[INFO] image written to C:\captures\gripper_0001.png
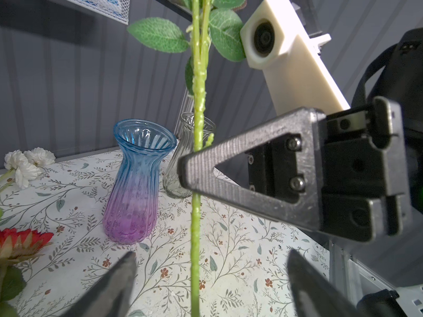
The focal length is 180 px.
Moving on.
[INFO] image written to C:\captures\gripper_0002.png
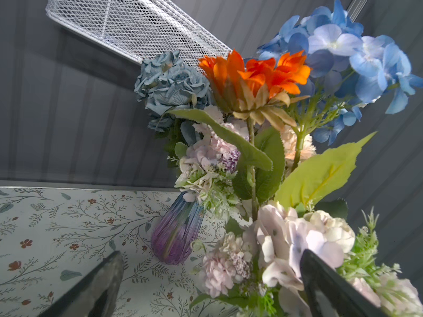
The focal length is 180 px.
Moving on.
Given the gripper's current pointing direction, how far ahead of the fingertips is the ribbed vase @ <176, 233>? 220 millimetres
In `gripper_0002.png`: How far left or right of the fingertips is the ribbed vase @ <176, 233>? Left: 72 millimetres
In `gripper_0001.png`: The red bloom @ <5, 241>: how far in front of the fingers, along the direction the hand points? 114 millimetres
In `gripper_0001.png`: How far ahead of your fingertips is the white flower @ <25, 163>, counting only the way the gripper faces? 247 millimetres
